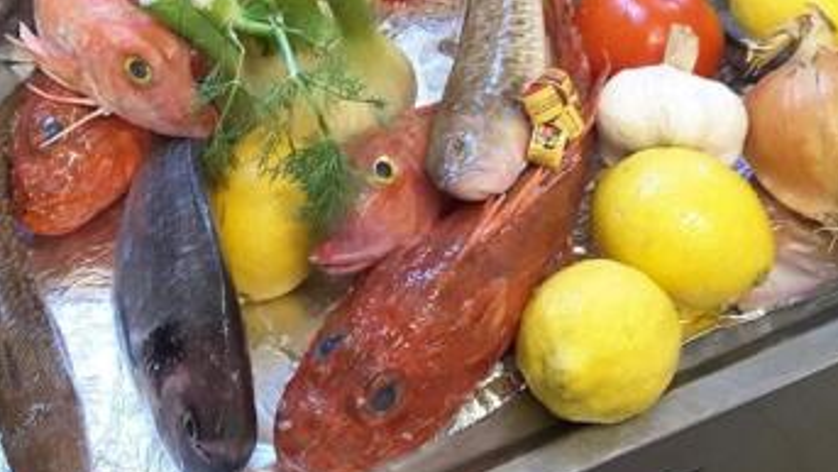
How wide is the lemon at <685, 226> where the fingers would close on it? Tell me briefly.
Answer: Around 0.057 m, I'd say.
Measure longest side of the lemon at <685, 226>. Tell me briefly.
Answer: 0.082 m end to end.
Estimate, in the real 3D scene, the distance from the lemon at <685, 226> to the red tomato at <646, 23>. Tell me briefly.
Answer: About 0.124 m, straight-line.
